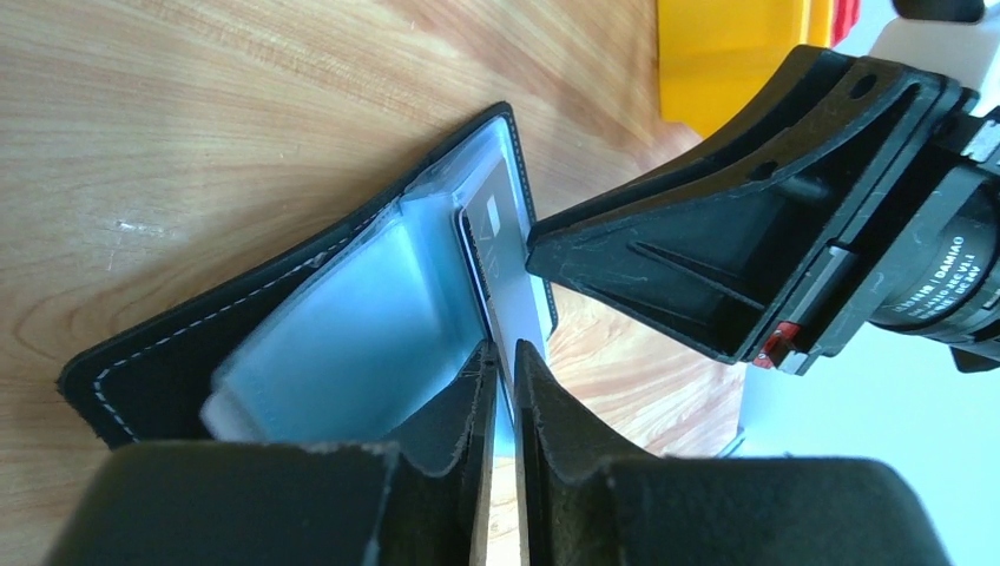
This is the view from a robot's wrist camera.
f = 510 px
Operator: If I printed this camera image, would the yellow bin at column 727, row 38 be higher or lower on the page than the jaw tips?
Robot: The yellow bin at column 727, row 38 is higher in the camera image.
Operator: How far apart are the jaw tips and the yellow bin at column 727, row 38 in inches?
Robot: About 8.8 in from the yellow bin.
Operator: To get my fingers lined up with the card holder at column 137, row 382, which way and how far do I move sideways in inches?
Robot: Roughly 2.8 in left for the card holder.
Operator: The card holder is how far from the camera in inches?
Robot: Roughly 3.9 in from the viewpoint.
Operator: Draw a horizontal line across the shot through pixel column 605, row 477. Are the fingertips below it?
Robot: No.
